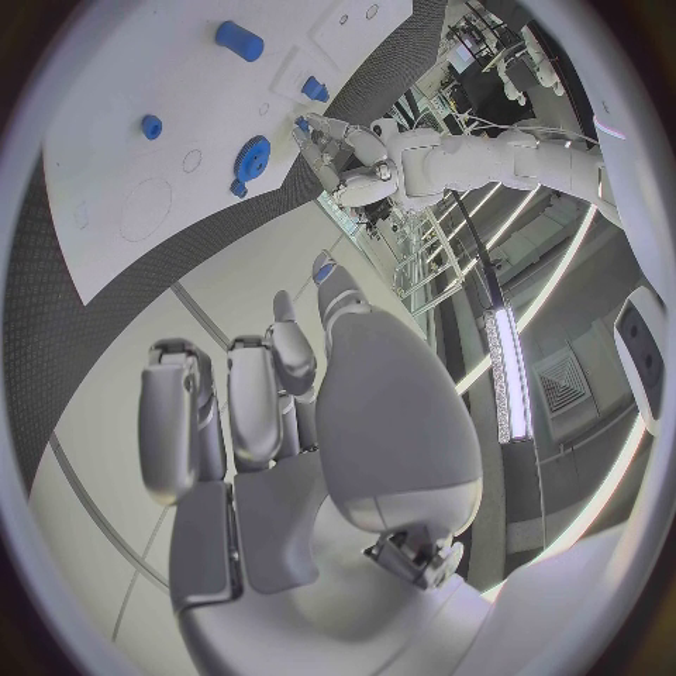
Prompt: the depth at pixel (248, 147), in millimeters?
Response: ~190 mm.

Prompt: what is the distance from camera to pixel (297, 216) minus the distance to pixel (200, 185)
Measure in millimeters.
Response: ~900 mm.

Prompt: Looking at this photo, what's the depth of pixel (251, 310), in millimeters?
Response: ~1051 mm.

Prompt: Hey, which is nearer the camera, pixel (200, 285) or pixel (185, 237)?
Response: Pixel (185, 237).

Prompt: Tell me the distance between the camera and pixel (289, 282). Measure in millimeters.
Response: ~1094 mm.

